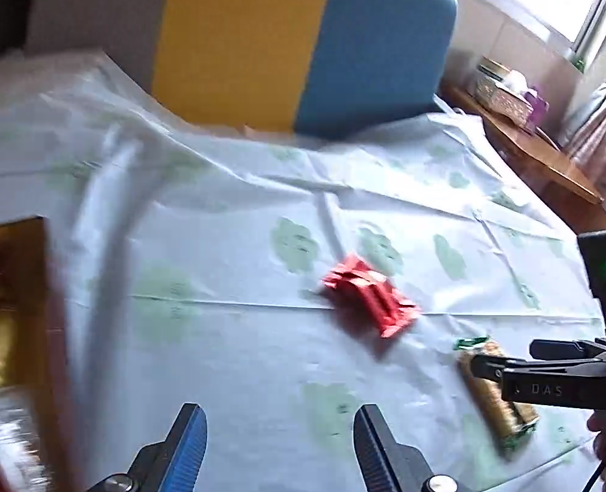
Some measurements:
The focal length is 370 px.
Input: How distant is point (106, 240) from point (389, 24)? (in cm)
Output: The distance is about 89.3 centimetres.
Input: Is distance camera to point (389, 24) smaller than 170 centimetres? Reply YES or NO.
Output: YES
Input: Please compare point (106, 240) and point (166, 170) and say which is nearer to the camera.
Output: It's point (106, 240).
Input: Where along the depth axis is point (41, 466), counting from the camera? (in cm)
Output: I'd estimate 12.5 centimetres.
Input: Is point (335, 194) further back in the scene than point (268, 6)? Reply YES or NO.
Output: NO
